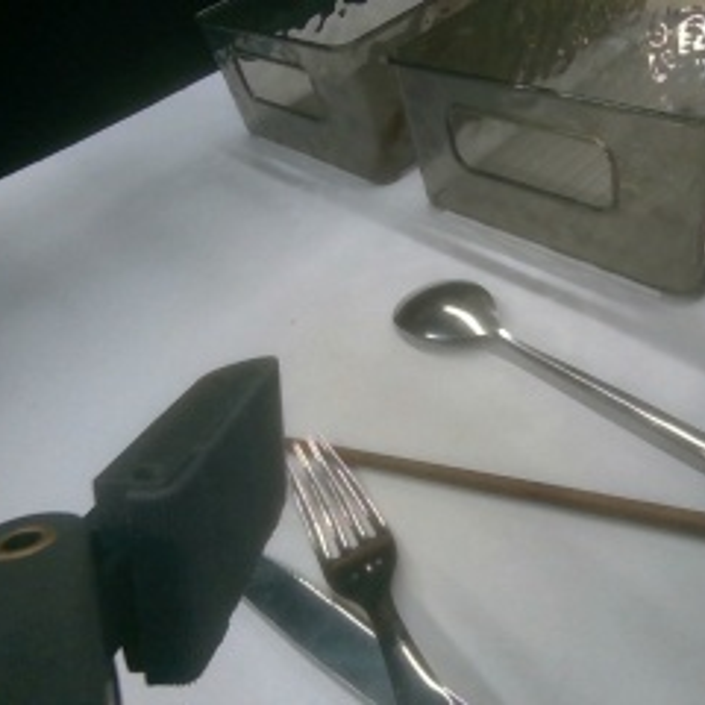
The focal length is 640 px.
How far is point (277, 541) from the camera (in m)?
0.210
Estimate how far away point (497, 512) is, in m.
0.203
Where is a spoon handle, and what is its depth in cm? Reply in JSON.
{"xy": [624, 406], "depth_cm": 22.0}
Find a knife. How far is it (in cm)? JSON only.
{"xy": [315, 624], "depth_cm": 18.5}
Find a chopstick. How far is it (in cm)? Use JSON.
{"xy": [656, 515], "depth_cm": 18.8}
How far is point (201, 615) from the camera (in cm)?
7.1
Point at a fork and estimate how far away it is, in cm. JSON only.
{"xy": [345, 527], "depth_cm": 20.7}
